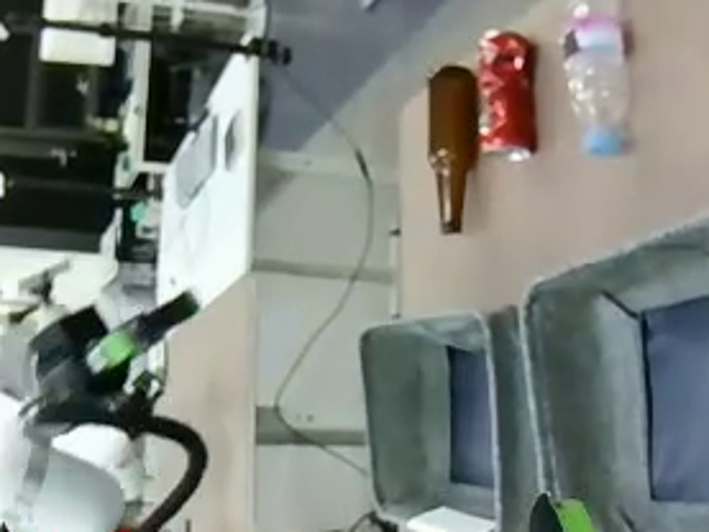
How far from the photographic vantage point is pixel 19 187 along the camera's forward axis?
17.548 ft

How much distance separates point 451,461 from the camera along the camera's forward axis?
3.467 ft

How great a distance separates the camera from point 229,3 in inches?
193.65

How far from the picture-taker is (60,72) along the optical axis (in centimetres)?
559.9

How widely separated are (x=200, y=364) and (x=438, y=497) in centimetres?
121.2

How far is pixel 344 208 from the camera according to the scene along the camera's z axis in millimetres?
3203

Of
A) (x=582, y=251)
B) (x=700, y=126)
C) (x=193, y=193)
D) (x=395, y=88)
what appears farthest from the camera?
(x=395, y=88)

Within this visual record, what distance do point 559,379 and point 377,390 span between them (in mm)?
346

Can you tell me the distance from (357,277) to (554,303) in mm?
2422

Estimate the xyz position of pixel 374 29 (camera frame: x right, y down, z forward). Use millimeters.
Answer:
(94, -944, 3647)

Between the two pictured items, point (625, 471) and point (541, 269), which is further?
point (541, 269)

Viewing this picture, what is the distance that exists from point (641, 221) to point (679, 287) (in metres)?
0.099

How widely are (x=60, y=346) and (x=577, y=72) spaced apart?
0.537 meters

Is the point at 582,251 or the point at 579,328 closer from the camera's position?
the point at 579,328

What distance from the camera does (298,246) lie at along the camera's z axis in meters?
3.105

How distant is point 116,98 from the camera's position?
5.311 meters

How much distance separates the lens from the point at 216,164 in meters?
2.196

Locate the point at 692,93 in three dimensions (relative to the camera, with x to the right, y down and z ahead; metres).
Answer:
(0.279, -0.143, 0.725)

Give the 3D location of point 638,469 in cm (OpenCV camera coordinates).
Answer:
(23.6, 16.3, 73.0)

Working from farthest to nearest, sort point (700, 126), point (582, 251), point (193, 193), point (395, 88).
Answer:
point (395, 88), point (193, 193), point (582, 251), point (700, 126)

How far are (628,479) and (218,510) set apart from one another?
1.430 metres

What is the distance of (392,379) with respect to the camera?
1.062 meters

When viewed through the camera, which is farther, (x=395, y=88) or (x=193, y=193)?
(x=395, y=88)
